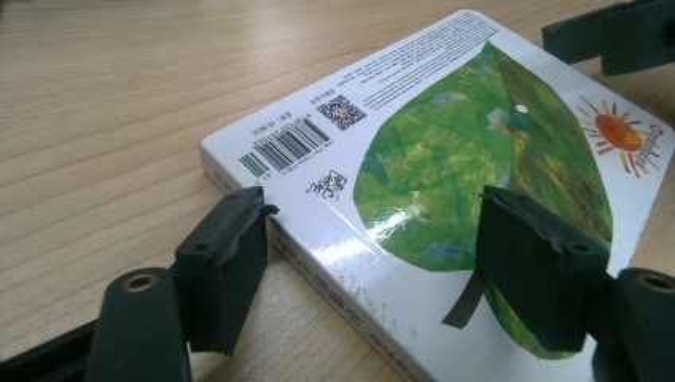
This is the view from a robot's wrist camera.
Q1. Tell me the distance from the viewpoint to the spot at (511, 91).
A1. around 16.2 centimetres

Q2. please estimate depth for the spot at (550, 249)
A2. around 6.7 centimetres

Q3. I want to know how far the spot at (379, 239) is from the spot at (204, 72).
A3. around 11.3 centimetres

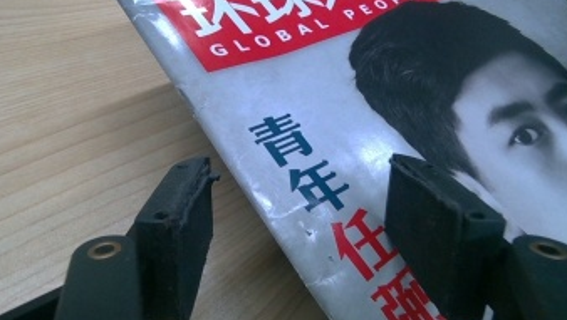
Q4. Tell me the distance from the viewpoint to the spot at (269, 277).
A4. around 15.1 centimetres

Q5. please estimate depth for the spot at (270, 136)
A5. around 9.8 centimetres

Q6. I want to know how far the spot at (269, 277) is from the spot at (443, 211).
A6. around 9.4 centimetres

